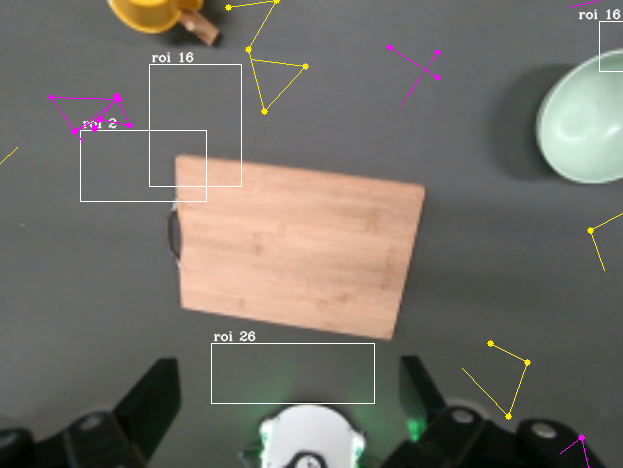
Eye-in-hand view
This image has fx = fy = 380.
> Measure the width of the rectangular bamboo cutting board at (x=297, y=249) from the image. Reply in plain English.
From the image, the width of the rectangular bamboo cutting board at (x=297, y=249) is estimated at 328 millimetres.
